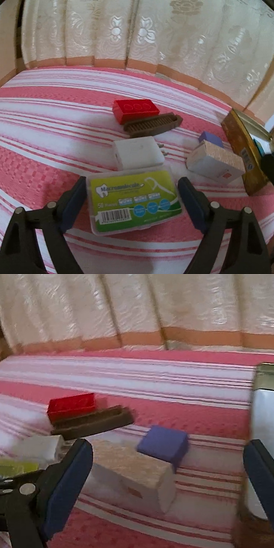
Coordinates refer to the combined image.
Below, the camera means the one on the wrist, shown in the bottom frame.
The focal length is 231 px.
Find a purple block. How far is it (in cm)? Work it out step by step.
Position in the image: (163, 444)
Edge pixels: (146, 433), (185, 455)
Size in pixels = sqrt((185 - 146)^2 + (455 - 433)^2) = 45 px
Actual size ≈ 4.2 cm
Distance = focal length * actual size / size in pixels = 231 * 4.2 / 45 = 21.6 cm
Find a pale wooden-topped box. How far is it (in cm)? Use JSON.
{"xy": [135, 474], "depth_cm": 15.1}
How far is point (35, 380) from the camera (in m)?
0.403
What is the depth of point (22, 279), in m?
0.436
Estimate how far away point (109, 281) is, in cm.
39.4
